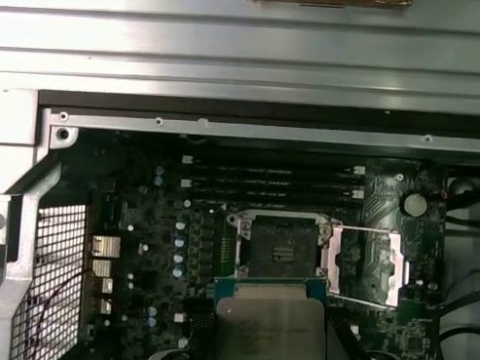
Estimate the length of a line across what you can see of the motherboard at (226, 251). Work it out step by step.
Actual span ~ 30.1 cm
Endpoints: (93, 248), (442, 258)
Span in pixels = sqrt((442 - 93)**2 + (258 - 248)**2) = 349 px
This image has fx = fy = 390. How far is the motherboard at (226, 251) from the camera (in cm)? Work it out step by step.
Distance = focal length * actual span / span in pixels = 390 * 30.1 / 349 = 33.6 cm
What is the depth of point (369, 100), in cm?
36.9
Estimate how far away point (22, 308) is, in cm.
20.6
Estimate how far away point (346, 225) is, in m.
0.340
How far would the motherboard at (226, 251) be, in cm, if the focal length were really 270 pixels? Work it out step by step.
Distance = focal length * actual span / span in pixels = 270 * 30.1 / 349 = 23.3 cm
